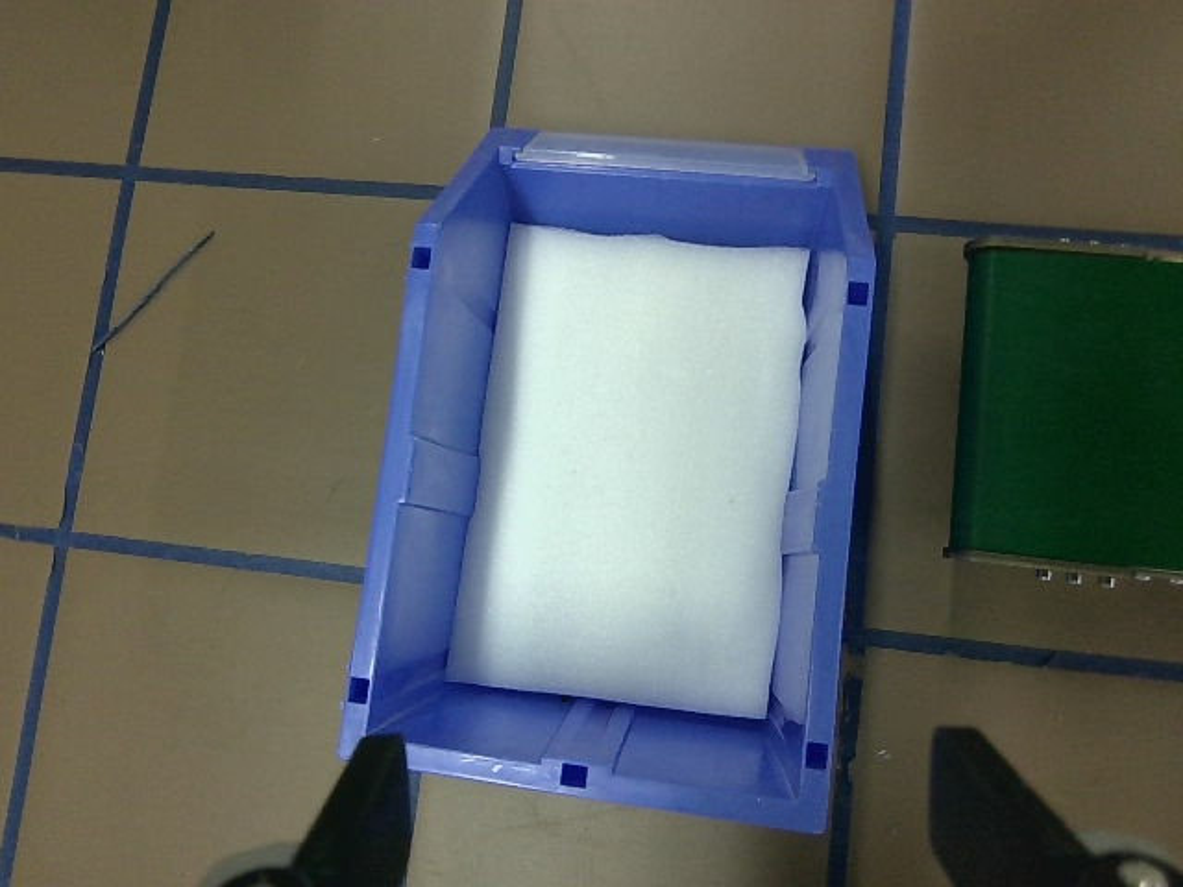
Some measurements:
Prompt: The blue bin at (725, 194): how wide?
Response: About 7.8 inches.

